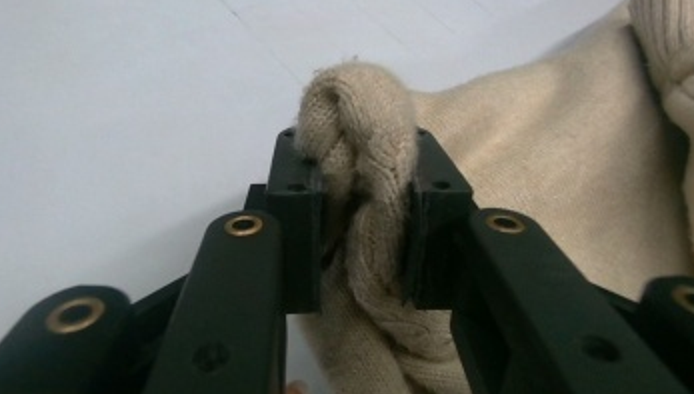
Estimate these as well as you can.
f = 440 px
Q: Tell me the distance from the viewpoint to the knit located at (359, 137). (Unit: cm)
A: around 9.5 cm
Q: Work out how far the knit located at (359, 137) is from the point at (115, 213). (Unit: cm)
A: around 10.9 cm
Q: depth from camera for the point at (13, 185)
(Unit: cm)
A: around 15.7 cm
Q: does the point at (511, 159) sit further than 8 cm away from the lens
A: yes
